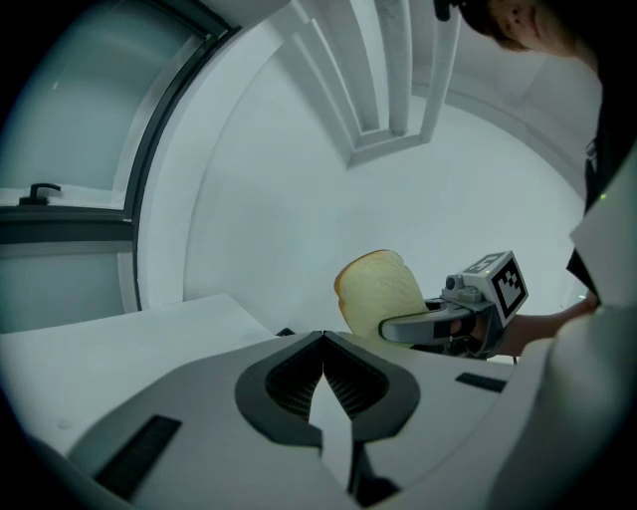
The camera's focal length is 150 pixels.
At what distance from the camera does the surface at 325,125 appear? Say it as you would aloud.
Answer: Six hundred twenty-seven millimetres
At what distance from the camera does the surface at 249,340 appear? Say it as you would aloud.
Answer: Three hundred sixty millimetres
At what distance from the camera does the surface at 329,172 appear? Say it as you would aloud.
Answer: Eight hundred sixty-eight millimetres
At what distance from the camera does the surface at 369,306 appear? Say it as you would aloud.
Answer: One hundred sixty-four millimetres
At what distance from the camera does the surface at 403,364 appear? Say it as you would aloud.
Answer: Sixty-one millimetres
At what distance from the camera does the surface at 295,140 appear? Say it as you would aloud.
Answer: Five hundred thirty millimetres
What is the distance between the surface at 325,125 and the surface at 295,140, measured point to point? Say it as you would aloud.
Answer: Two hundred fifty-six millimetres
